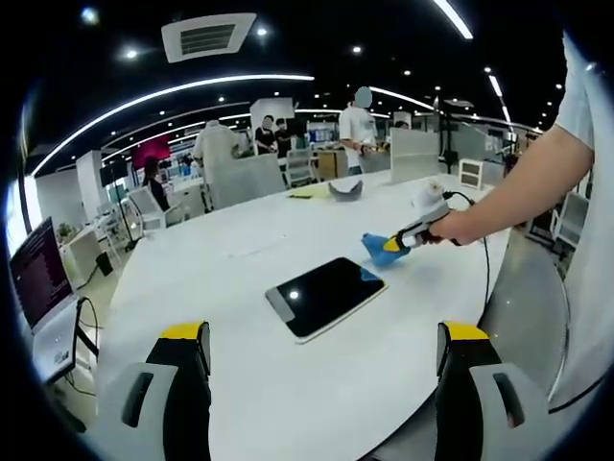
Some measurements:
distance from camera to the white table near x=288, y=384? (in millimetres) 248 millimetres.
How much more remote from the camera is the blue cloth near x=382, y=250 than the surface at x=472, y=346? (in millimetres) 412 millimetres.
Give the depth of the surface at x=288, y=165 relative to the camera. (in millimetres) 3125 millimetres.
The surface at x=164, y=116 and the surface at x=419, y=141: which one is nearer to the camera? The surface at x=419, y=141.
Give the depth of the surface at x=398, y=132 relative to the camera. (in millimetres) 1109 millimetres.
Let me know the depth of the surface at x=264, y=201. (in millimetres) 1109 millimetres.
